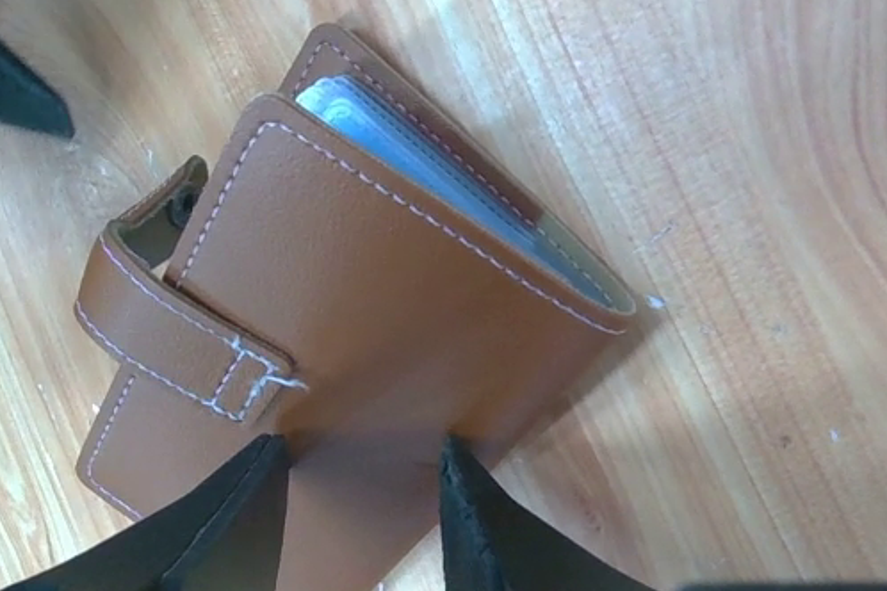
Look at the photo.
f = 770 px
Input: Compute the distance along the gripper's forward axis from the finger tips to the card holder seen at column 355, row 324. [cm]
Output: 0.8
